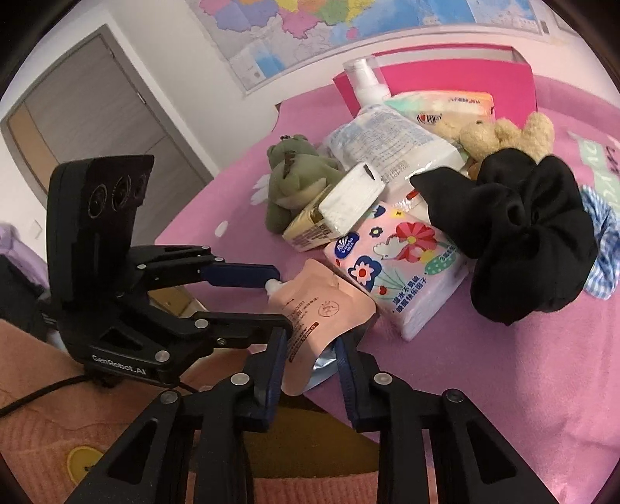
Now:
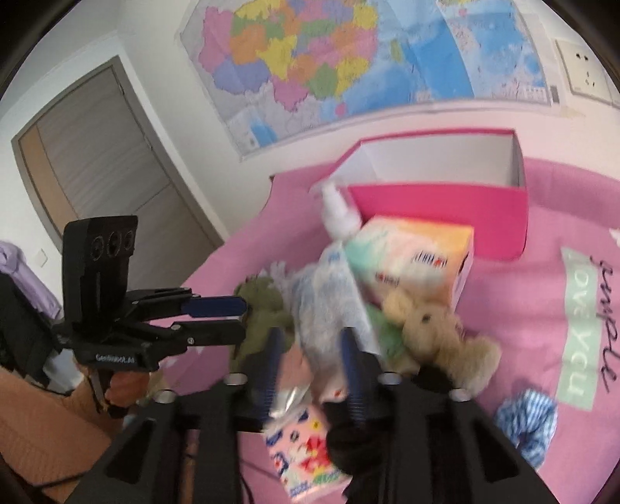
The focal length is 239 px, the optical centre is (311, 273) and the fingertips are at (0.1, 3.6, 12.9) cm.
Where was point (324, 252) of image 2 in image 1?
[361, 110]
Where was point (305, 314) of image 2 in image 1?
[355, 143]
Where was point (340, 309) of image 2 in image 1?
[393, 126]
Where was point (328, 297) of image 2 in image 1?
[377, 124]
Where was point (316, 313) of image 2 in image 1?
[367, 136]
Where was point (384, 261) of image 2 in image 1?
[423, 104]
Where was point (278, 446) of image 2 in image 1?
[358, 250]
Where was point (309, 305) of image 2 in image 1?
[357, 135]
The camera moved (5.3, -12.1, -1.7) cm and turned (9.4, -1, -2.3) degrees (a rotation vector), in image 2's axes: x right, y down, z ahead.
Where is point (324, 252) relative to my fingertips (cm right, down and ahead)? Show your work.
In image 1: (361, 110)
Lens distortion: too large to triangulate
Estimated depth ≈ 25.8 cm
Right of the camera = (x − centre x) × depth ÷ focal length = (324 − 311) × 25.8 ÷ 239 = 1.4 cm
Down from the camera = (y − centre y) × depth ÷ focal length = (252 − 273) × 25.8 ÷ 239 = -2.3 cm
Offset = (right, down, depth) − fingertips = (1.4, -2.3, 25.8) − (0.1, 3.6, 12.9) = (1.3, -5.9, 12.9) cm
Between the fingers? no
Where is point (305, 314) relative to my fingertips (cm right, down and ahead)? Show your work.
In image 1: (355, 143)
Lens distortion: too large to triangulate
Estimated depth ≈ 22.3 cm
Right of the camera = (x − centre x) × depth ÷ focal length = (305 − 311) × 22.3 ÷ 239 = -0.6 cm
Down from the camera = (y − centre y) × depth ÷ focal length = (314 − 273) × 22.3 ÷ 239 = 3.8 cm
Offset = (right, down, depth) − fingertips = (-0.6, 3.8, 22.3) − (0.1, 3.6, 12.9) = (-0.7, 0.2, 9.4) cm
Between the fingers? no
